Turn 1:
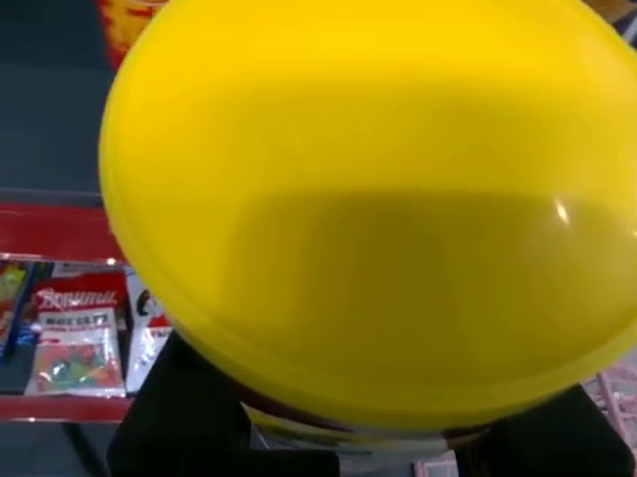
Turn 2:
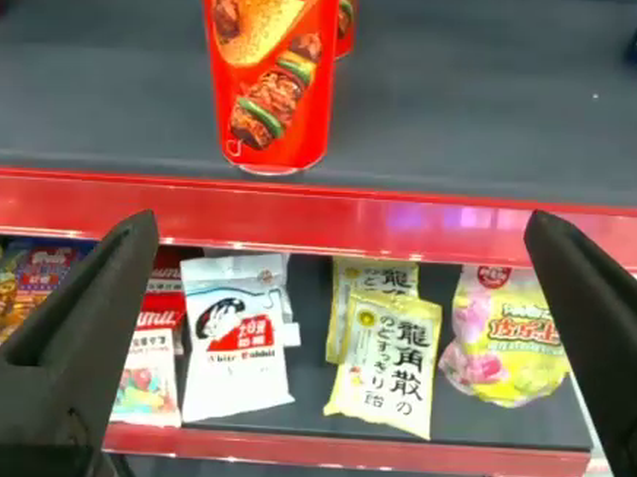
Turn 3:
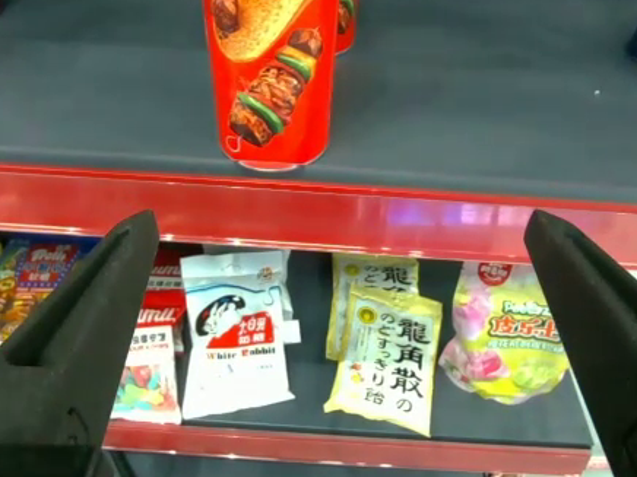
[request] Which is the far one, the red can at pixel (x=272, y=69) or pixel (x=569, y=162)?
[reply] pixel (x=569, y=162)
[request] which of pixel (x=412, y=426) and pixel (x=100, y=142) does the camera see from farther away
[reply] pixel (x=412, y=426)
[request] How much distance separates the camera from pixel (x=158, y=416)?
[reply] 58.8 centimetres
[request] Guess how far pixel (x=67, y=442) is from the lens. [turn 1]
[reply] 94.3 centimetres
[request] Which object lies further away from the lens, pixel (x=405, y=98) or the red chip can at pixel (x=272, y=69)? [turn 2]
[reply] pixel (x=405, y=98)
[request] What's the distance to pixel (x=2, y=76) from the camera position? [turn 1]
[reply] 37.0 centimetres
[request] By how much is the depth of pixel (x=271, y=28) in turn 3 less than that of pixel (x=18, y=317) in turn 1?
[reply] 45.0 centimetres
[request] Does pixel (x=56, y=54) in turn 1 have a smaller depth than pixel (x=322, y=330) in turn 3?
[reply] yes
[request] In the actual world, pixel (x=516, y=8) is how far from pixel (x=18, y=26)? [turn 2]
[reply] 45.2 centimetres
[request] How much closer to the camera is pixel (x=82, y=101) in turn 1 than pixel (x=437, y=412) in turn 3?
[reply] 25.8 centimetres
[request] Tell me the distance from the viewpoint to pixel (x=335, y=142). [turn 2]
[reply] 29.7 centimetres
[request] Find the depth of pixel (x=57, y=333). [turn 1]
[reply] 64.5 centimetres
